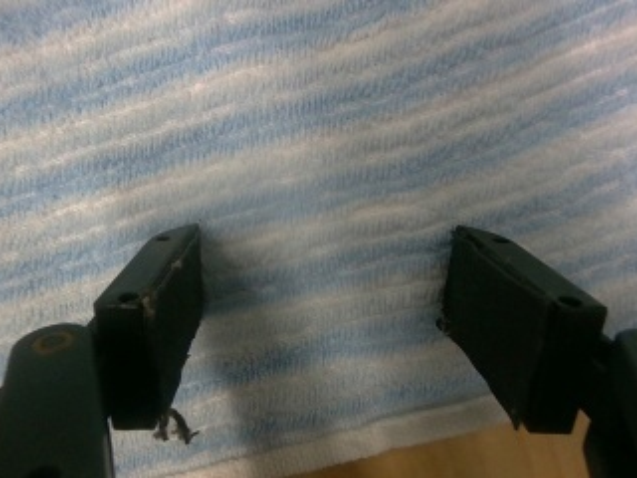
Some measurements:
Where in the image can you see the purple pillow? I can't see the purple pillow here.
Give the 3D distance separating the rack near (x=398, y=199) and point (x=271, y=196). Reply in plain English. I can't spot any rack.
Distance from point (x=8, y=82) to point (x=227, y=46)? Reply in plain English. The distance from point (x=227, y=46) to point (x=8, y=82) is 58 millimeters.
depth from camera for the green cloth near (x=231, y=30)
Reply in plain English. I can't answer that: there isn't a green cloth in the photo.
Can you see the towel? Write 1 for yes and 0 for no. 1
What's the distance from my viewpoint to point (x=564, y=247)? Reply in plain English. In camera coordinates, point (x=564, y=247) has a depth of 103 millimeters.
